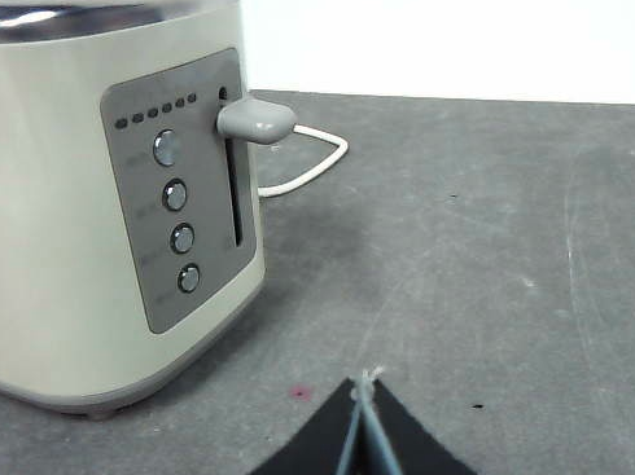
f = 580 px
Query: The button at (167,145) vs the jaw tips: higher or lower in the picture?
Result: Higher
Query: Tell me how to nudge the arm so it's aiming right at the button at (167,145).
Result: 8.2cm left and 3.6cm up
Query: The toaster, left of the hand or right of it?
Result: Left
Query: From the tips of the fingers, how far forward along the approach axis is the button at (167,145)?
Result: 12.5cm
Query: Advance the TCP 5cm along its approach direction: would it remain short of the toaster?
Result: Yes
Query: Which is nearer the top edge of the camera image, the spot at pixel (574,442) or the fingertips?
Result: The fingertips
